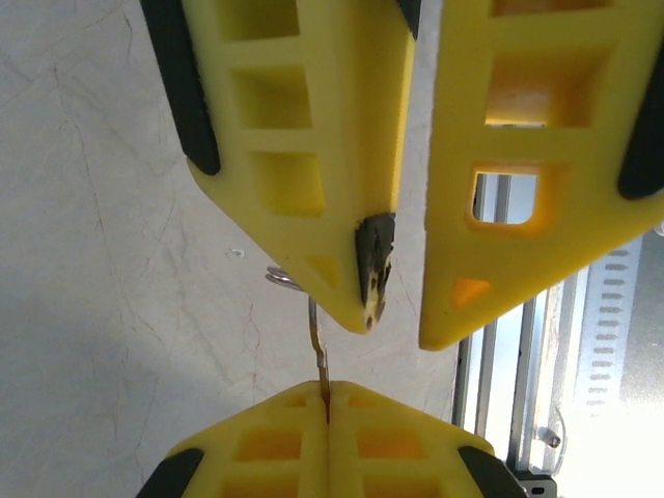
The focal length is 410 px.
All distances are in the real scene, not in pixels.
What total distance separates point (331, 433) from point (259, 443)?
1.4 cm

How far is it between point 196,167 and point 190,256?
225 millimetres

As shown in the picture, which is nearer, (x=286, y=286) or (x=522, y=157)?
(x=522, y=157)

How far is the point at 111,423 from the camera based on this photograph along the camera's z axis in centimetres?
28.5

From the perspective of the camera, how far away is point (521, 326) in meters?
0.309

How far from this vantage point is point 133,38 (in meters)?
0.254

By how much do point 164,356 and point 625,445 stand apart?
37.2 centimetres

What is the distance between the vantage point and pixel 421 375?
0.305m

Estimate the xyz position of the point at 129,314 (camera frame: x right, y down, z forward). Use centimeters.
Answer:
(-13.4, 4.4, 27.6)

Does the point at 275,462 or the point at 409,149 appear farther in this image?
the point at 409,149

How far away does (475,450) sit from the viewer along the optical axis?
0.062m

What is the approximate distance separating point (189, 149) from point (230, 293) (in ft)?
0.754

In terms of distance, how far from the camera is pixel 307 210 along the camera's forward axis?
0.065m

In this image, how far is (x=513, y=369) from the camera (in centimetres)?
31.2

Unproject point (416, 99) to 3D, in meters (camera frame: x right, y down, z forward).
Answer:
(0.062, -0.103, 0.277)

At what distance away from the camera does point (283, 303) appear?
0.287 m

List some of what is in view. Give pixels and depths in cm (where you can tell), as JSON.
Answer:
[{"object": "key", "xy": [317, 348]}, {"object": "small ring", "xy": [277, 276]}, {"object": "padlock", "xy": [374, 260], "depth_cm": 6.4}]
